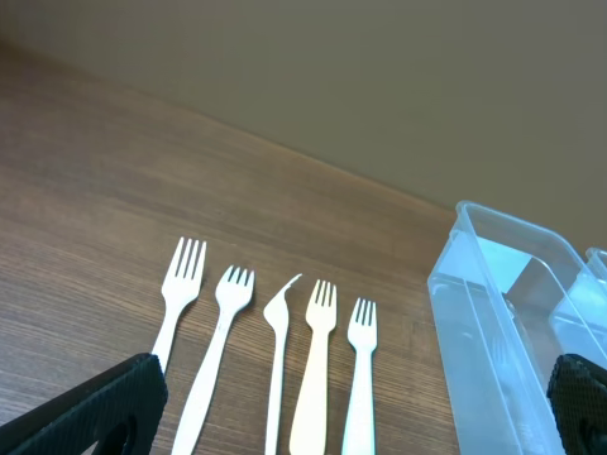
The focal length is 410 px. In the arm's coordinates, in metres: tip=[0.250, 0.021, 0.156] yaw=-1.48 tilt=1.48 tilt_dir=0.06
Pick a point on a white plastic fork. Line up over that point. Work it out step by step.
White plastic fork: at (181, 282)
Going straight down, the gripper lands: below the image
Offset right in the image ≈ -0.088 m
Offset up in the image ≈ 0.189 m
Image right, in the arm's axes = (cos(yaw), sin(yaw)) = (cos(-1.48), sin(-1.48)) = (0.091, -0.996)
Image up, in the arm's axes = (-sin(yaw), cos(yaw)) = (0.996, 0.091)
Move = offset right × image right + offset up × image up = -0.088 × (0.091, -0.996) + 0.189 × (0.996, 0.091) = (0.180, 0.105) m
Target = tip + move = (0.250, 0.021) + (0.180, 0.105) = (0.430, 0.126) m
Length of the move = √(0.180² + 0.105²) = 0.208 m
Lined up before the move (within 0.02 m)? 0.208 ≥ 0.02, so no
